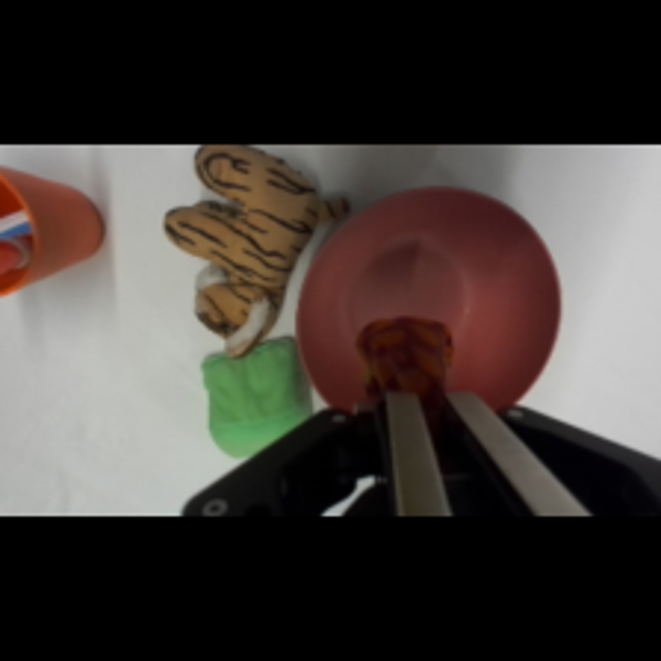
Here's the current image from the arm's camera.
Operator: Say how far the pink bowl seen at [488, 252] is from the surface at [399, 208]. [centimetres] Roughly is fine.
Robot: roughly 8 centimeters
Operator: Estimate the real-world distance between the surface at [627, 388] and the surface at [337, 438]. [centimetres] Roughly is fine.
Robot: roughly 34 centimeters
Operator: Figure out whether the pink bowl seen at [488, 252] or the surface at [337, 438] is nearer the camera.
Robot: the surface at [337, 438]
